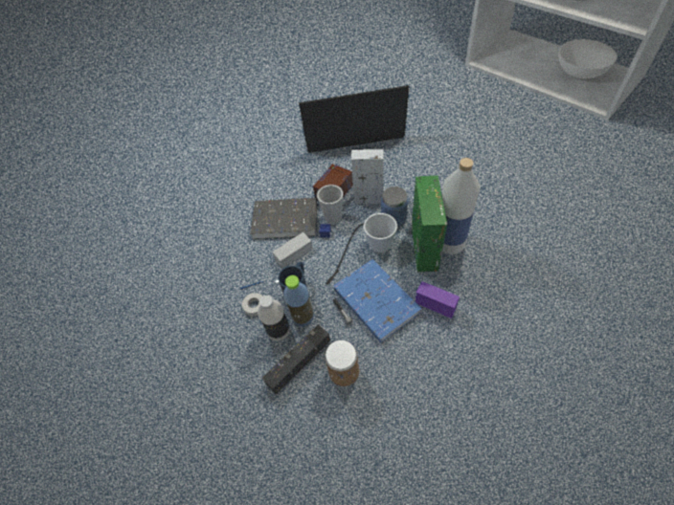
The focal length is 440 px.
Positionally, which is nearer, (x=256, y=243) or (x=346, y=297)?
(x=346, y=297)

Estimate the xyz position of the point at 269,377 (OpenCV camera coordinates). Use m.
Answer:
(-0.158, 0.292, 1.047)

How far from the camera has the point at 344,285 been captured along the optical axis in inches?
47.22

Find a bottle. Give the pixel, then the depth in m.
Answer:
(273,318), 1.057 m

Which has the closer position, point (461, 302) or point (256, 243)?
point (461, 302)

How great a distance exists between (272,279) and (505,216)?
0.713 m

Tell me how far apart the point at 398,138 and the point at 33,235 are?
1.239 metres

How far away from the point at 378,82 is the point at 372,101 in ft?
1.367

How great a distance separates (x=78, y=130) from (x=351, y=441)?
155.2 cm

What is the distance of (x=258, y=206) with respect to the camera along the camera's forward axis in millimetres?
1389

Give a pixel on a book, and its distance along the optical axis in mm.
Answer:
(283,218), 1351 mm

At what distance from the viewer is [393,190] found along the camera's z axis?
1278 mm

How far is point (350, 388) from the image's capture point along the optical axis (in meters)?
1.060

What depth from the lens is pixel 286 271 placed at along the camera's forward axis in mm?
1161

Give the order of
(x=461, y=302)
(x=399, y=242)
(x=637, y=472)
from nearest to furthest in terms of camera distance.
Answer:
(x=637, y=472) < (x=461, y=302) < (x=399, y=242)

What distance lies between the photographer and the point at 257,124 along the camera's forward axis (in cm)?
166.2

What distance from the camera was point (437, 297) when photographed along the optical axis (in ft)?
3.655

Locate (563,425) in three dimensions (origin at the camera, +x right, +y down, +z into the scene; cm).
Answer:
(49.7, 37.9, 97.4)

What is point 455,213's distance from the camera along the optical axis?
1115 millimetres

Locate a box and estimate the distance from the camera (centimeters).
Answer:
(368, 176), 129.2 centimeters
